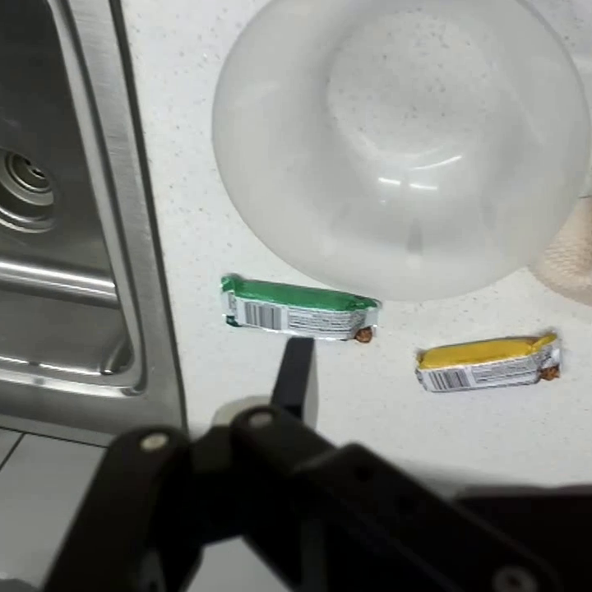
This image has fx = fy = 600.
- If the wrist camera were rolled a full turn about its viewing axis before the shot, which side of the yellow-wrapped bar at pixel (x=487, y=364) would the green-wrapped bar at pixel (x=303, y=309) appear on, right or left?
= left
- After turning the image 90 degrees clockwise, is the yellow-wrapped bar at pixel (x=487, y=364) above or below the green-wrapped bar at pixel (x=303, y=309)?
= below
